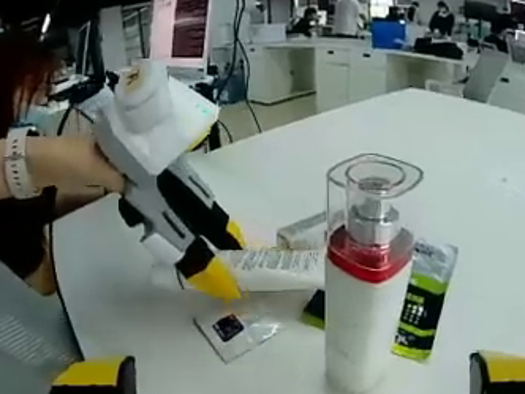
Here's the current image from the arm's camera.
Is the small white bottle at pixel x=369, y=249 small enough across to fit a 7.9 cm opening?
Yep.
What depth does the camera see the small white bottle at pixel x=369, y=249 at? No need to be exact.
It's roughly 16 cm from the lens.
